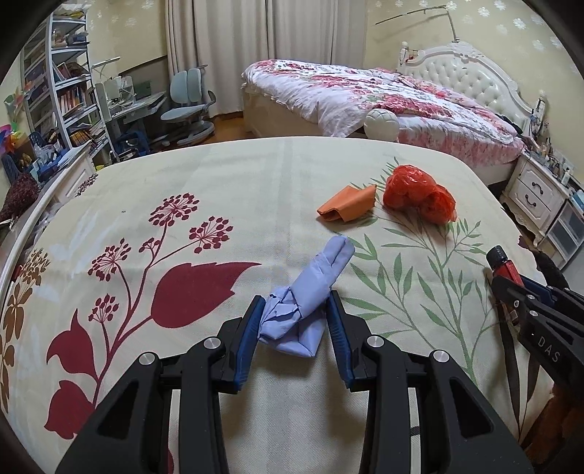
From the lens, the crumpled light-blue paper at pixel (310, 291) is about 4.5 in away.
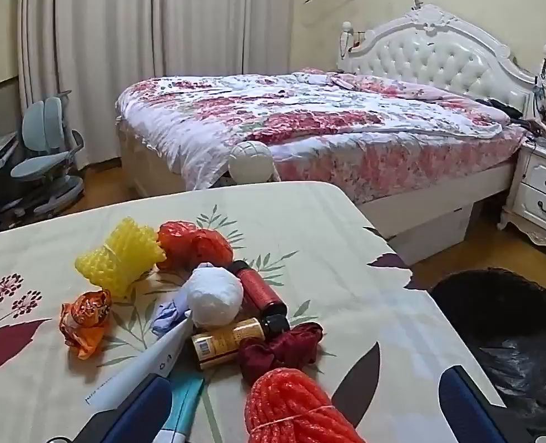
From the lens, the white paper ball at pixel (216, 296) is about 8.7 in away.
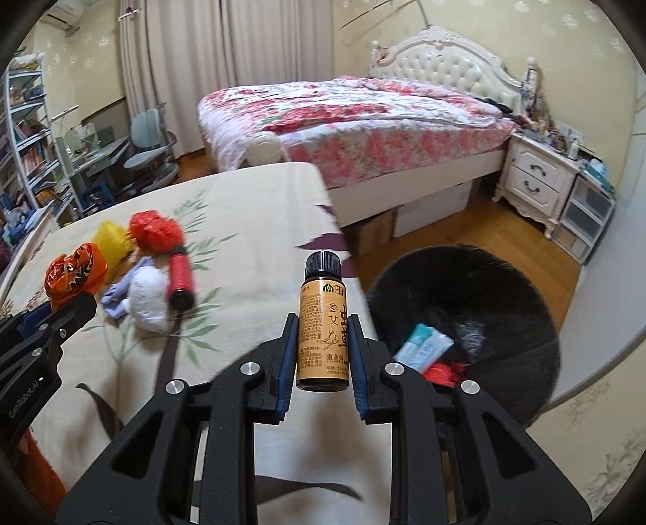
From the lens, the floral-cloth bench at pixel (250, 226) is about 10.9 in away.
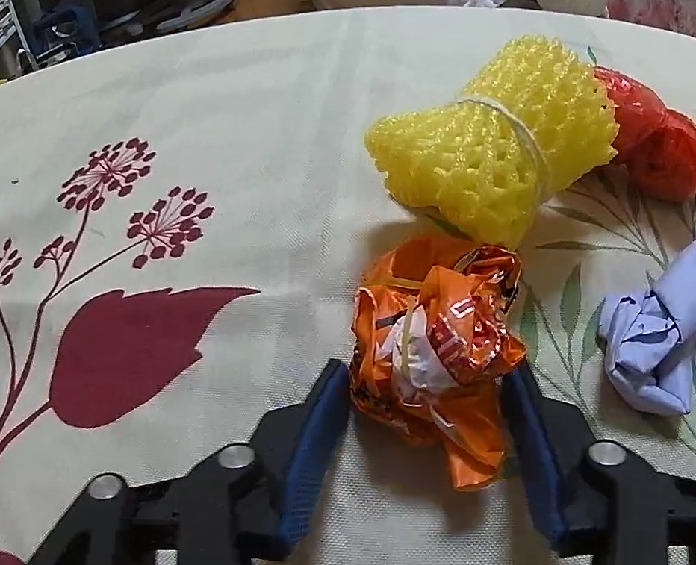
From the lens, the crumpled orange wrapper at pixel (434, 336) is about 3.7 in away.
